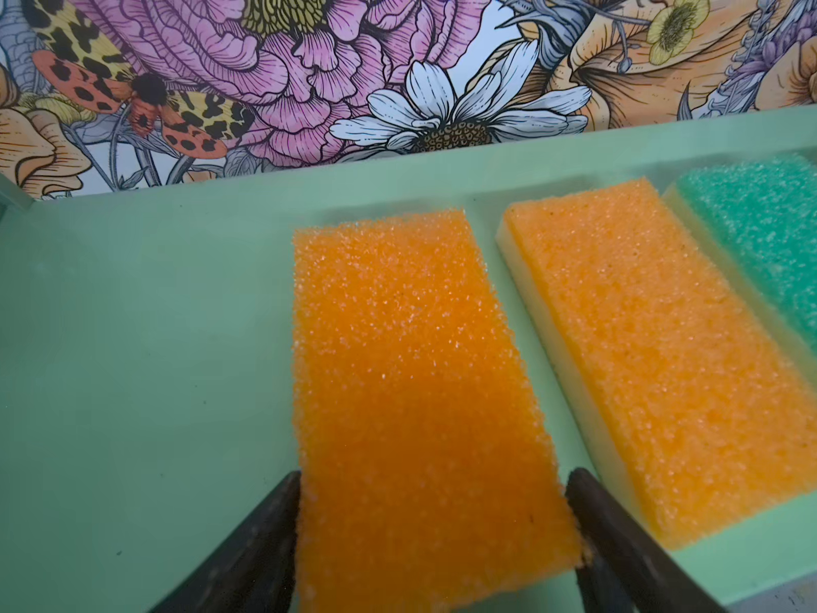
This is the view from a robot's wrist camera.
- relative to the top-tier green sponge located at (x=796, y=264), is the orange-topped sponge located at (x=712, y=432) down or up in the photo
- down
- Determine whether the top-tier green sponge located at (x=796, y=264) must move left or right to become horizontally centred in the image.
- left
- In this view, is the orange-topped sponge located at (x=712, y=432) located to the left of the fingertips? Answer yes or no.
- no
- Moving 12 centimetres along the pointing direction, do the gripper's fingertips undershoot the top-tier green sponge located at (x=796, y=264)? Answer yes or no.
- no
